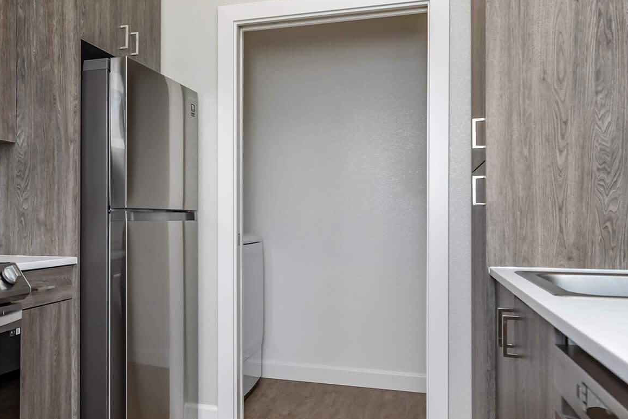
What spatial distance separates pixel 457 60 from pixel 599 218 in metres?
1.01

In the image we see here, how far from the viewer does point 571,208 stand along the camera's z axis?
7.56 feet

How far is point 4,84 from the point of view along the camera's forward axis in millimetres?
2306

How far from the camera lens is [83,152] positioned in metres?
2.45

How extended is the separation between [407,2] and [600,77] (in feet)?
3.35

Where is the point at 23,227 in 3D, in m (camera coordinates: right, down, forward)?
(-1.14, 0.07, 2.40)

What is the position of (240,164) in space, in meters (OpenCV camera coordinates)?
(-0.37, -0.22, 3.19)

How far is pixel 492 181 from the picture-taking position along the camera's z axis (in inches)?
91.9

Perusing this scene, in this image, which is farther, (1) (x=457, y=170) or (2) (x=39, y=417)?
(1) (x=457, y=170)

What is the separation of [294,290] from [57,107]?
90.4 inches

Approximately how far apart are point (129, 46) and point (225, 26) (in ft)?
1.84

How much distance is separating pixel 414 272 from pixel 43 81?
255 cm

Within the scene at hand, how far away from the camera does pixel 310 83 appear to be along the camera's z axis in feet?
14.0

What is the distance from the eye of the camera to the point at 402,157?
4.16 m

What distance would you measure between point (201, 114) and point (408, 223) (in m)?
1.58

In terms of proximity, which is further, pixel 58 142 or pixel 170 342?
pixel 170 342

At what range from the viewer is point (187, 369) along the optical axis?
3005mm

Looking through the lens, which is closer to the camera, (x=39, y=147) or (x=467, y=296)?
(x=39, y=147)

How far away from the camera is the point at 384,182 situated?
165 inches

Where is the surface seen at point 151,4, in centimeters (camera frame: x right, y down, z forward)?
(-81, -101, 314)

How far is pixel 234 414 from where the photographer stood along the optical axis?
3162mm
